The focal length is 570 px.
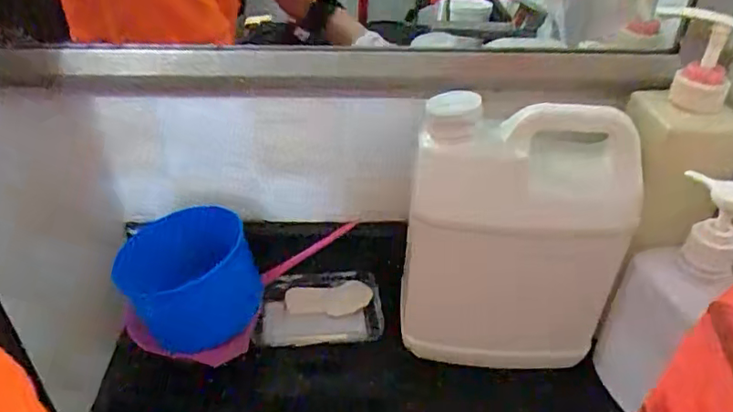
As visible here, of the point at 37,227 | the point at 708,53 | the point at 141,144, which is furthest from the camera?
the point at 37,227

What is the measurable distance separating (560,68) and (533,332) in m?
0.205

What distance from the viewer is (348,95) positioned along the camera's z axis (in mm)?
461

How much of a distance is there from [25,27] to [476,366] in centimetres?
44.1

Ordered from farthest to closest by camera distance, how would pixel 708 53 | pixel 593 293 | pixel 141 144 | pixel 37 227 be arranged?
pixel 37 227 > pixel 141 144 > pixel 593 293 > pixel 708 53

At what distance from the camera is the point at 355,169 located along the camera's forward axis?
51.8 centimetres

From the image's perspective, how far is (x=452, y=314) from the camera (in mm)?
457

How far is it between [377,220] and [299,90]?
0.155 meters

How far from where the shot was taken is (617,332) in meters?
0.445

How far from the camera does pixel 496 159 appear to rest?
393mm

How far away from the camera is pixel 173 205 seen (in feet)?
1.703

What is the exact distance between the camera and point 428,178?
403mm

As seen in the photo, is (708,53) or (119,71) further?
(119,71)

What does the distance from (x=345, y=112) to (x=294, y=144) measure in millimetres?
55

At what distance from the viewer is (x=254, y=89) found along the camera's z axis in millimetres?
454

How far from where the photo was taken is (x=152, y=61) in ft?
1.401

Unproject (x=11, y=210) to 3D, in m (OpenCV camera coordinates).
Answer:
(-0.330, 0.004, 0.531)

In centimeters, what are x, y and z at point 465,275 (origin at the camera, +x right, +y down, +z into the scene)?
(7.6, 5.3, 43.6)

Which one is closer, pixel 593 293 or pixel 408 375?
pixel 593 293

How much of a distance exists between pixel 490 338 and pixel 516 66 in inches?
8.43

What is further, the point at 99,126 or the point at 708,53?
the point at 99,126

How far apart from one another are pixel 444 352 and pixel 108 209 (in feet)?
1.072

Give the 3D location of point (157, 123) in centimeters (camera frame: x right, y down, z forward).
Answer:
(-17.0, -6.7, 46.4)
